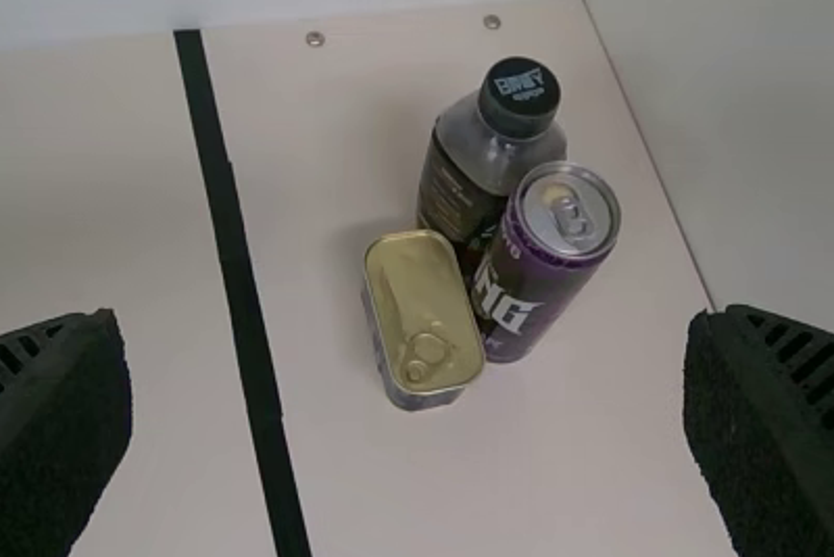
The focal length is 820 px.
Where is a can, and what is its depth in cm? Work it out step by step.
Pixel: (555, 236)
Edge pixels: (499, 232), (575, 293)
Size in the image = √((575 − 499)² + (293 − 232)²) = 97 px
True size ≈ 5.1 cm
Depth = focal length × true size ÷ size in the image = 820 × 5.1 ÷ 97 = 43.1 cm
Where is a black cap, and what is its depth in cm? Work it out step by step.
Pixel: (518, 97)
Edge pixels: (504, 135), (535, 62)
Size in the image = √((535 − 504)² + (135 − 62)²) = 79 px
True size ≈ 4.1 cm
Depth = focal length × true size ÷ size in the image = 820 × 4.1 ÷ 79 = 42.6 cm
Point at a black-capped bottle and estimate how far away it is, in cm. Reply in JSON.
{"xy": [499, 132], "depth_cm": 42.0}
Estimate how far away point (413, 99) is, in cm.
60.0
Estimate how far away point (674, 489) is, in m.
0.513
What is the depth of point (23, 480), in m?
0.081
